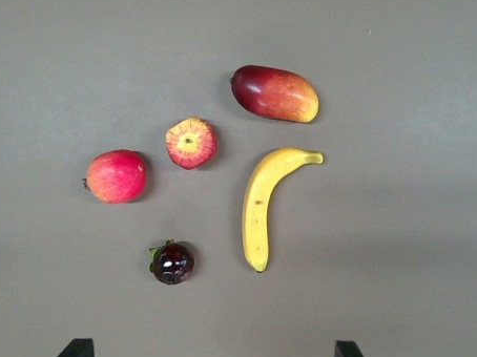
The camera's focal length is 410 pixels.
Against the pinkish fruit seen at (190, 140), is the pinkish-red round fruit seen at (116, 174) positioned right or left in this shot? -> left
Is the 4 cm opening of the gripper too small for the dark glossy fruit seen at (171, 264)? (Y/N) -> Y
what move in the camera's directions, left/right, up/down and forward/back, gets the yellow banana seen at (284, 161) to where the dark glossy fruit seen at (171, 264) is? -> left 15.7 cm, down 14.4 cm, forward 1.0 cm
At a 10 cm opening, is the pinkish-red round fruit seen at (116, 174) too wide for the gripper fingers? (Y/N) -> N
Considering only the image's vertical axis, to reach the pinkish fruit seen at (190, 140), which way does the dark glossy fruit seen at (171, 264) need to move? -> up
